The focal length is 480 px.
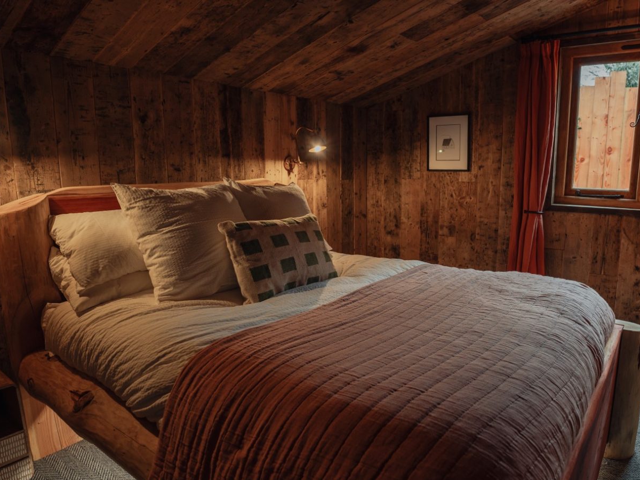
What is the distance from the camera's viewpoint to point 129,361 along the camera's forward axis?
154 centimetres

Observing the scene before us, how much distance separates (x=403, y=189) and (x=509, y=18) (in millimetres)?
1529

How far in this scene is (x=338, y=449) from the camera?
1012mm

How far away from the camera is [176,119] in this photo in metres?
2.74

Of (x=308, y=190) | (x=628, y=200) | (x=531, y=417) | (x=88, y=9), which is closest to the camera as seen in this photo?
(x=531, y=417)

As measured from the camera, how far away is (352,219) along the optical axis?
415 cm

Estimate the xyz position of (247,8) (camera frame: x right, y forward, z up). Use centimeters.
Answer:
(-33, 225, 107)

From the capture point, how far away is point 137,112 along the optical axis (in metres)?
2.56

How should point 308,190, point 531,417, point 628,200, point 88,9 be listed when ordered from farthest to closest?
point 308,190
point 628,200
point 88,9
point 531,417

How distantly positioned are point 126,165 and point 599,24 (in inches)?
117

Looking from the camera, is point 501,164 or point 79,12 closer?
point 79,12

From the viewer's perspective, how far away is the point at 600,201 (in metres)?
3.13

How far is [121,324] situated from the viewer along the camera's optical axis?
1732mm

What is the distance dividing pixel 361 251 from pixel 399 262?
5.61 feet

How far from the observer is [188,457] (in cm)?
127

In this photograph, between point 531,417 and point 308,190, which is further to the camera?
point 308,190

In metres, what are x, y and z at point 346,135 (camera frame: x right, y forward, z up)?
(0.22, 3.97, 0.86)

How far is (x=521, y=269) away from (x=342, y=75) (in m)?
1.83

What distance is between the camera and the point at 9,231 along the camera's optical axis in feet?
6.42

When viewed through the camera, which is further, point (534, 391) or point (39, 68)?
point (39, 68)

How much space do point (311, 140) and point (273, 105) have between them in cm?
45

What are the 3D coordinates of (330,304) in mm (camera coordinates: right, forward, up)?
(43, 1820, -242)

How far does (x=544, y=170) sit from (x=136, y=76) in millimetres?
2598
